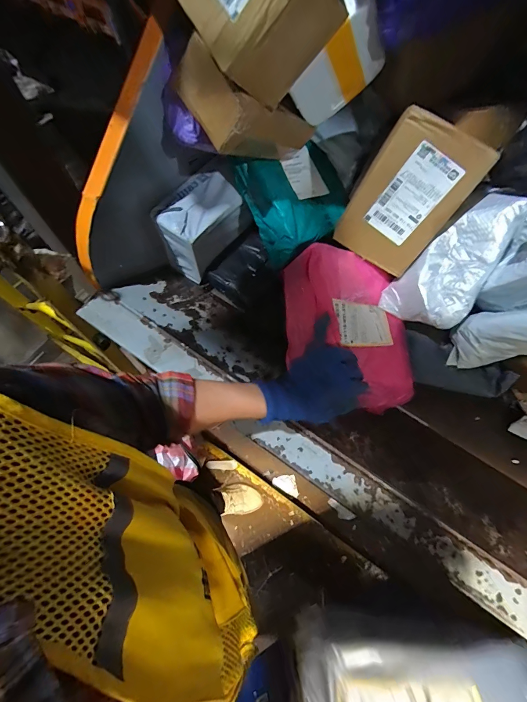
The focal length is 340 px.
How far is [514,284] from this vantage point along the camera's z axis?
46.5cm

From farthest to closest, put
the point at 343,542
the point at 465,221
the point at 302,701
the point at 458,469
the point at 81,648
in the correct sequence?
the point at 343,542, the point at 458,469, the point at 465,221, the point at 302,701, the point at 81,648

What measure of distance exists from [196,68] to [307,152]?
268 millimetres

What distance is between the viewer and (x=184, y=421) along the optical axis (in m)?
0.43

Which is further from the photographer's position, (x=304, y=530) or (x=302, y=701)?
(x=304, y=530)

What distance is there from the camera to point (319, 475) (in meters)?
0.54

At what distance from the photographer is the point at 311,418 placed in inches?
18.69

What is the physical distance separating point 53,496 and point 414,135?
1.906ft

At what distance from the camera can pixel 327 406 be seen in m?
0.47

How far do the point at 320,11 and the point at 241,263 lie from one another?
0.42m

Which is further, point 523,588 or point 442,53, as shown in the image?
point 442,53

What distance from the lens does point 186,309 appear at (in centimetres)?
70.2

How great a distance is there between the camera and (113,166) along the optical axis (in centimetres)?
58.1

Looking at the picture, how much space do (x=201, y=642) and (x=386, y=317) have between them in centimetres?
51.6

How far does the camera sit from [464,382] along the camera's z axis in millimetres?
576

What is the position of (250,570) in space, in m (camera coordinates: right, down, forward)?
(-0.044, 0.771, 1.191)

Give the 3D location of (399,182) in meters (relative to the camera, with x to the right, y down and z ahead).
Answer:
(0.206, -0.255, 0.512)

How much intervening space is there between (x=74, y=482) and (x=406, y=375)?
0.52m

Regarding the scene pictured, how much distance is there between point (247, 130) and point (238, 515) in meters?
1.18

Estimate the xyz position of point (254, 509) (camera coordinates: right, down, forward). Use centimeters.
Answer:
(-3.5, 58.2, 124.2)

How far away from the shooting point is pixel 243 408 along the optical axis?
0.46 m

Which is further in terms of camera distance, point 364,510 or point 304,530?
point 304,530

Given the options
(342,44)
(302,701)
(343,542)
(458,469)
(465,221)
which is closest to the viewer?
(302,701)
